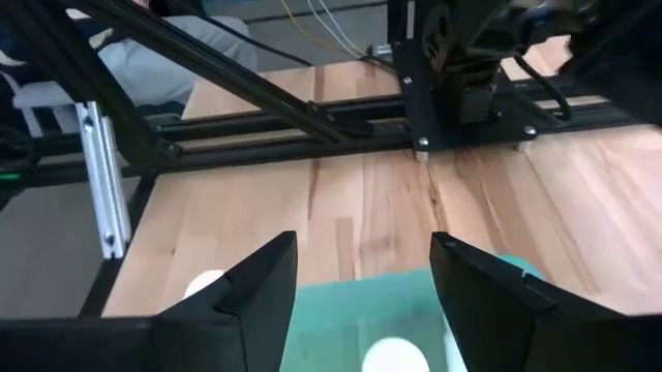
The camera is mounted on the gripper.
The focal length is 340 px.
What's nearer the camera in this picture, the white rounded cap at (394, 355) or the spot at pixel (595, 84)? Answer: the spot at pixel (595, 84)
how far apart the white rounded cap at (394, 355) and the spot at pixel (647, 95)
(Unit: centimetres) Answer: 16.9 cm
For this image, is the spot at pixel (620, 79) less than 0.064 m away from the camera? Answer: no
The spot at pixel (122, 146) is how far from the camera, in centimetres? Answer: 35.8 cm
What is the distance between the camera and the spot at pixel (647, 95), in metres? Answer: 0.141 m
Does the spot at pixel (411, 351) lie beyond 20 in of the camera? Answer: no
